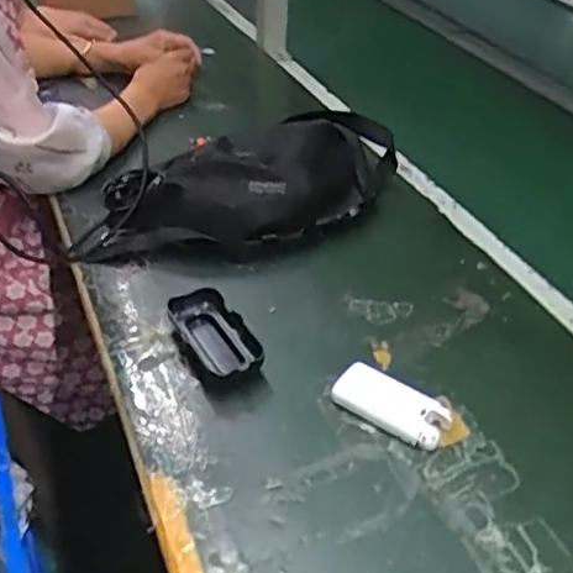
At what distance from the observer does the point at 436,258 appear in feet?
2.446

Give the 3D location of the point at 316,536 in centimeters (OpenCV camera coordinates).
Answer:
(2.1, 17.5, 50.8)

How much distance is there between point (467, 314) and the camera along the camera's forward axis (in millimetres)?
692

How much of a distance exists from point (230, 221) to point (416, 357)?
0.763ft

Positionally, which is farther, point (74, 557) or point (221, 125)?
point (74, 557)

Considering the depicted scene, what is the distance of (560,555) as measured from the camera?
49.5cm

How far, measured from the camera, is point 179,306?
653 mm

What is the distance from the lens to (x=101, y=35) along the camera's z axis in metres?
1.085

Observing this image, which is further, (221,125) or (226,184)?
(221,125)

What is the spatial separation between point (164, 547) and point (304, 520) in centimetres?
9.9

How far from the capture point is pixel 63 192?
81.5cm

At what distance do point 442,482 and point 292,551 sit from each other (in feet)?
0.409

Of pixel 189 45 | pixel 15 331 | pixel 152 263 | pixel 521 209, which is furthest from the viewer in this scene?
pixel 521 209

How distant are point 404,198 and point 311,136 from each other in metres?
0.127

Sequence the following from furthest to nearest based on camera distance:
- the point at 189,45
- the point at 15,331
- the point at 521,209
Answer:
the point at 521,209 → the point at 189,45 → the point at 15,331

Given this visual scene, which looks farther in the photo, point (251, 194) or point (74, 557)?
point (74, 557)

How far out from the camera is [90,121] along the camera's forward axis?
805mm

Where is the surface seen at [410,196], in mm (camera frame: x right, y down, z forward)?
(143, -103, 830)

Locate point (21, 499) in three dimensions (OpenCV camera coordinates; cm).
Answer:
(-33.2, 26.7, 91.8)

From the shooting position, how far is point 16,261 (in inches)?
34.37

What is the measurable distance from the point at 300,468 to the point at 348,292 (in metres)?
0.202

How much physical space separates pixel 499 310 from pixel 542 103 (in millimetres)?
536

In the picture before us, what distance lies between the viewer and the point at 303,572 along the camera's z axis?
1.607 feet
